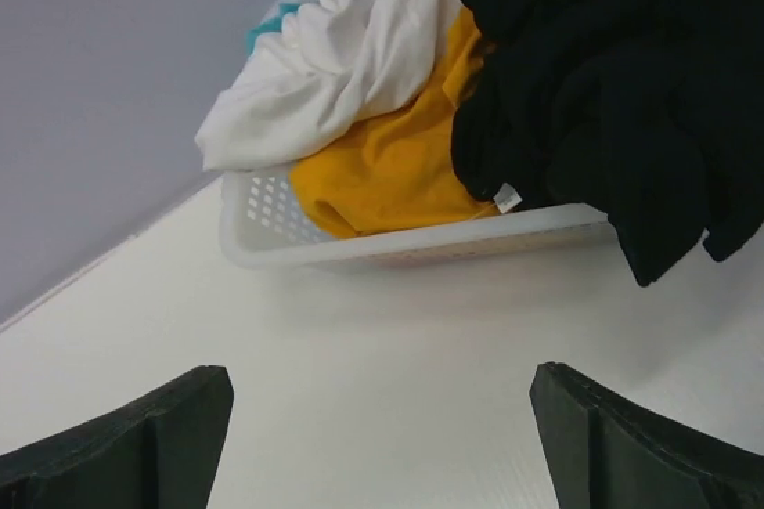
1. If one arm comes in from the left edge of the photo and another from the right, which arm is nearer to the black shirt @ (634, 97), left or right?
right
2. Which half of the photo should I crop off to keep the part of the black shirt @ (634, 97), left or right?
left
